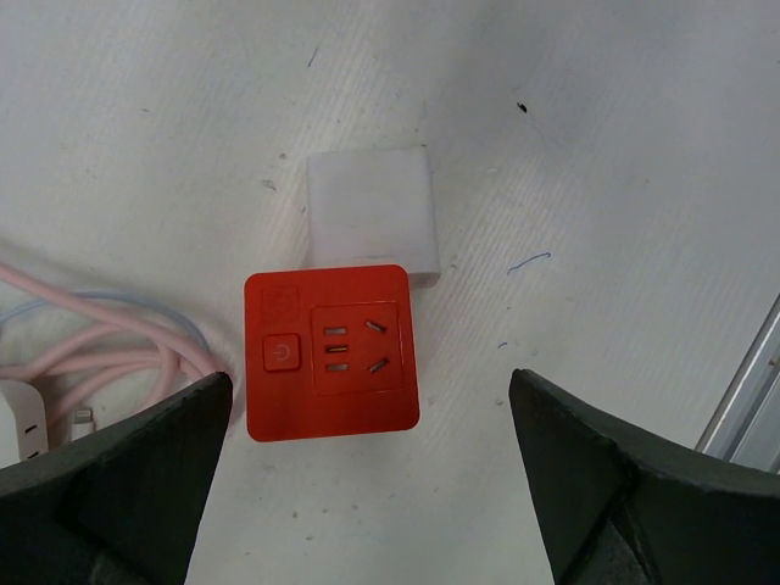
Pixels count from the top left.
Looking down the gripper's axis, how far ahead of the tips is the white adapter @ (369,198) in inches? Leave out the unit.
3.2
Lateral shift needed to align the end effector with the white plug @ (22,414) in inches? Leave out the unit. Positive means right.
-6.0
How far left or right should I steer the arm to line up with the white adapter @ (369,198) in inches? Leave out the unit. Use signs: + is right.
-0.1
Can you tell me the distance from the gripper's fingers to the red square plastic socket cube in inches? Leave out the unit.
0.8
